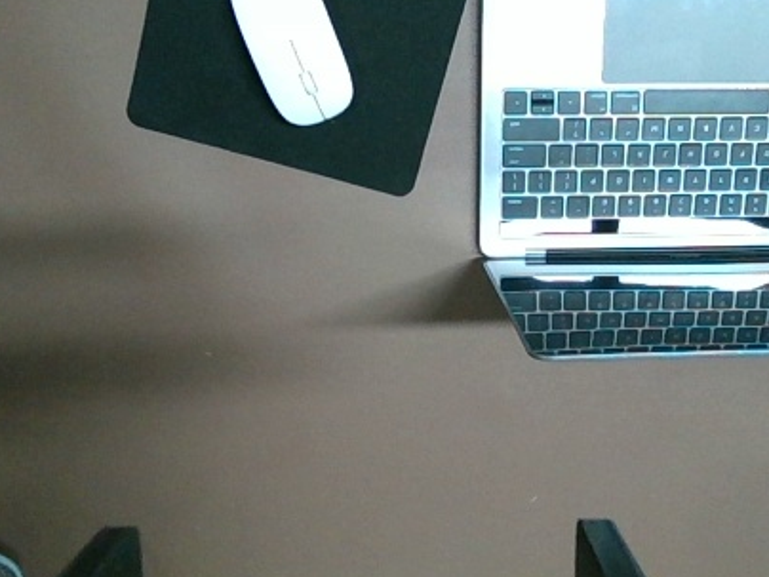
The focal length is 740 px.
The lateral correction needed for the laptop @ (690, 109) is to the right.
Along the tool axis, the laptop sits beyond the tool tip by 367 mm.
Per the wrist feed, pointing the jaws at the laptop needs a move up.
